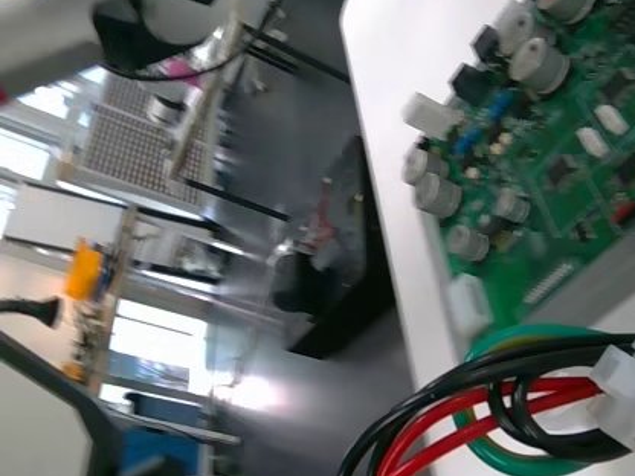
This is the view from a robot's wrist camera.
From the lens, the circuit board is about twenty-one centimetres away.
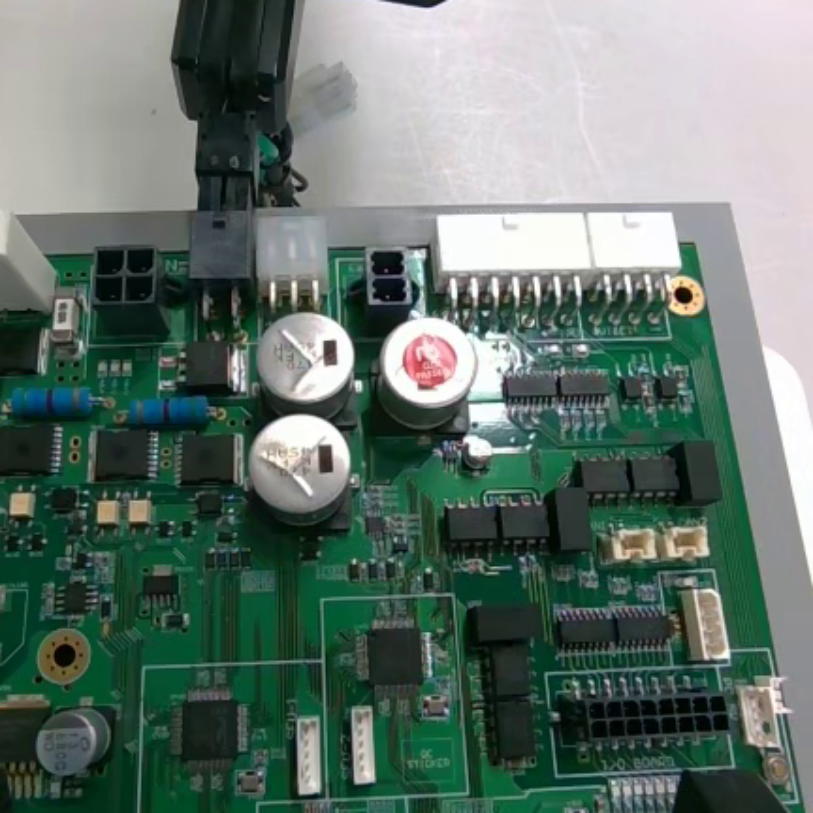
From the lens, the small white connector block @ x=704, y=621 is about thirteen centimetres away.
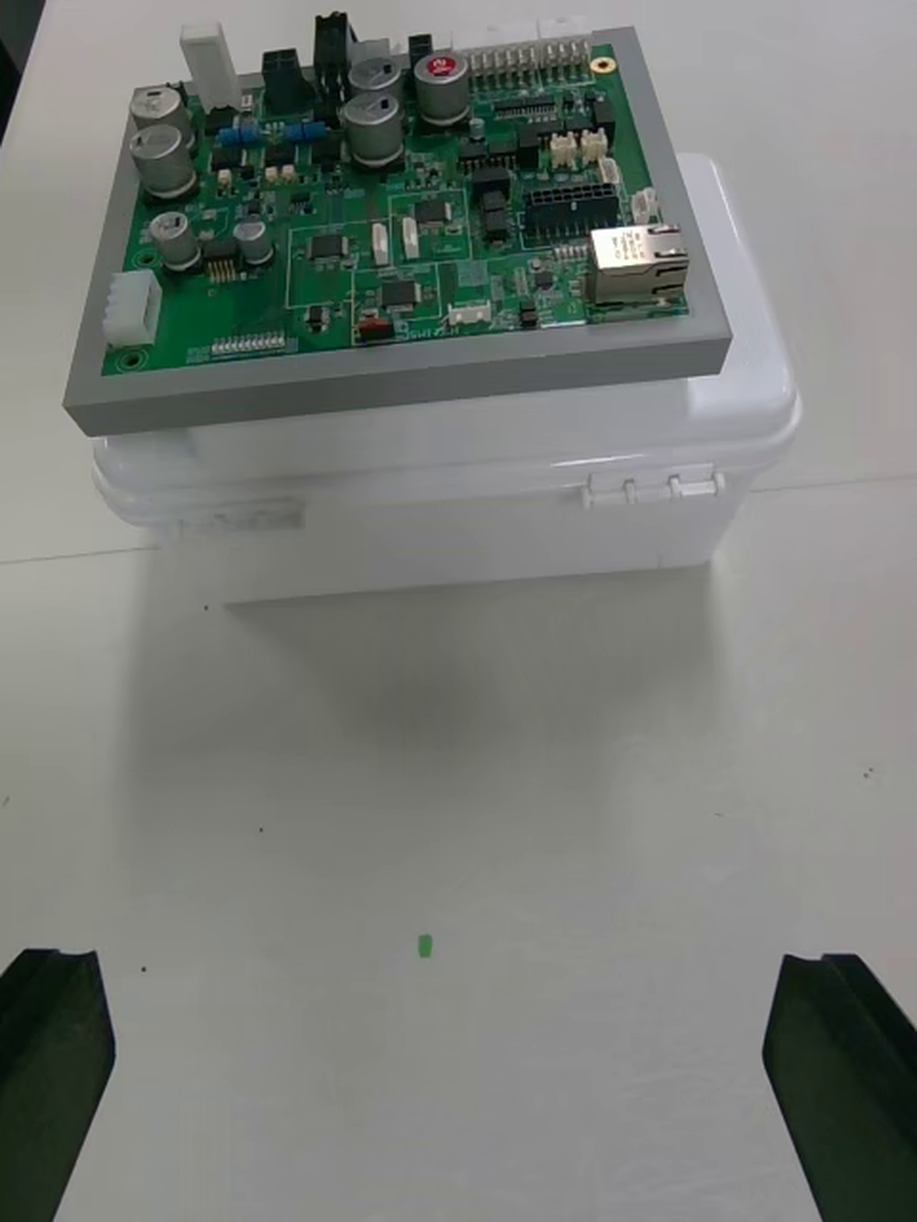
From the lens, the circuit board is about twenty-three centimetres away.
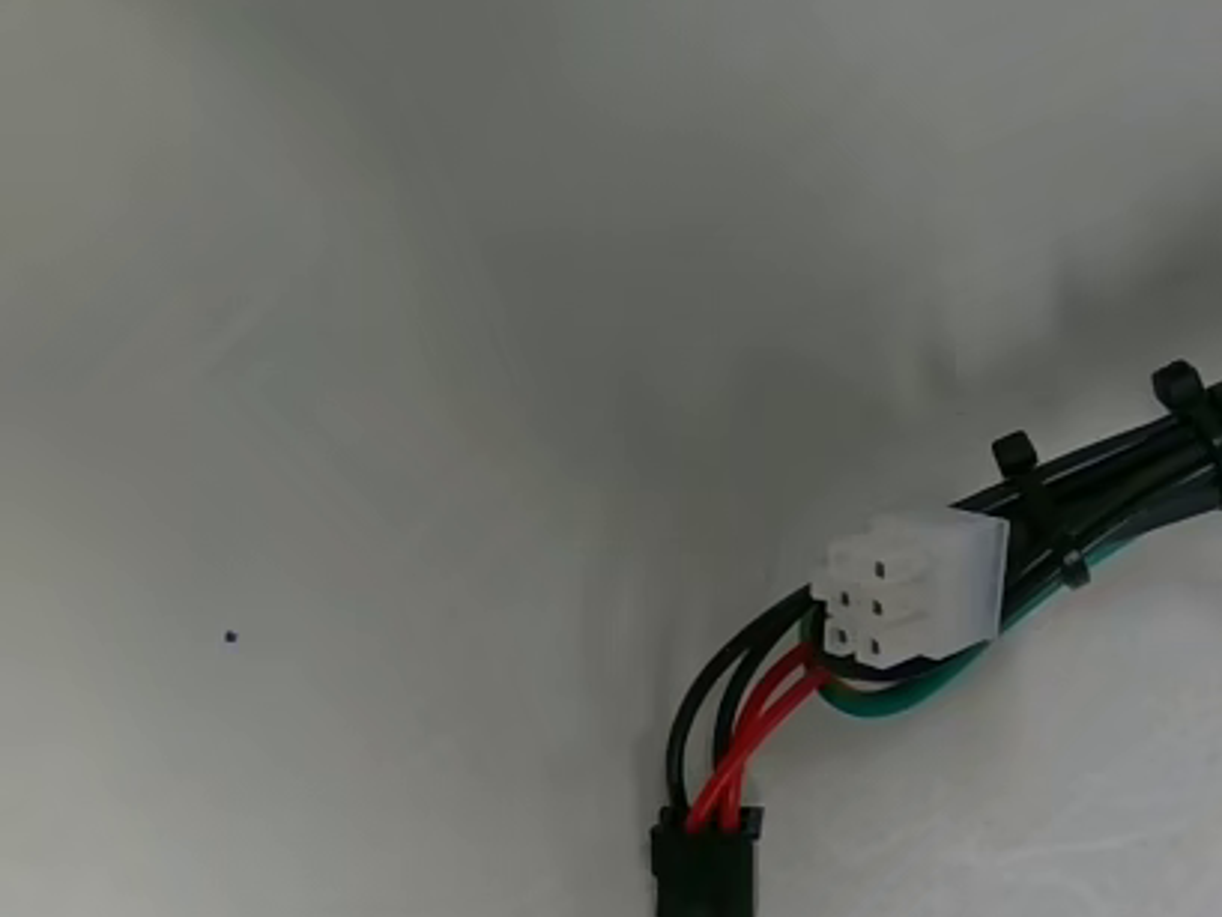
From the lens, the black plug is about fifteen centimetres away.
